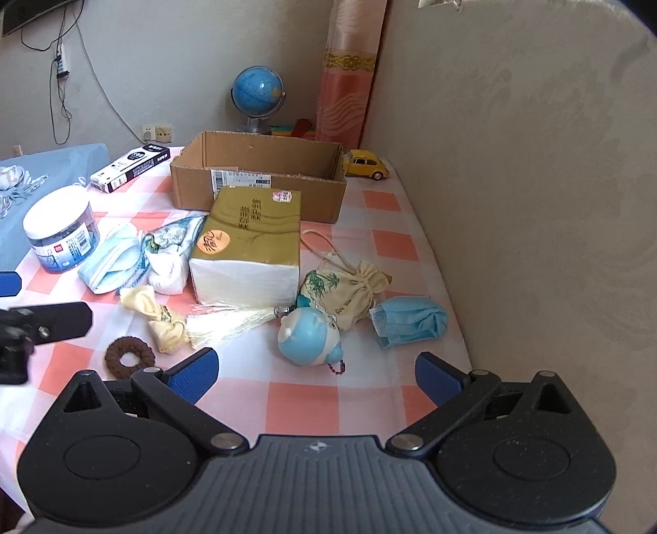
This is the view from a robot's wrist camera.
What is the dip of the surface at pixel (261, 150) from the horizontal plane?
85 deg
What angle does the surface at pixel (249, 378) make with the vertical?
90 deg
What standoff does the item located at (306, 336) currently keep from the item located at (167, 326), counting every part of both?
3in
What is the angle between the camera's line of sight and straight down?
48 deg
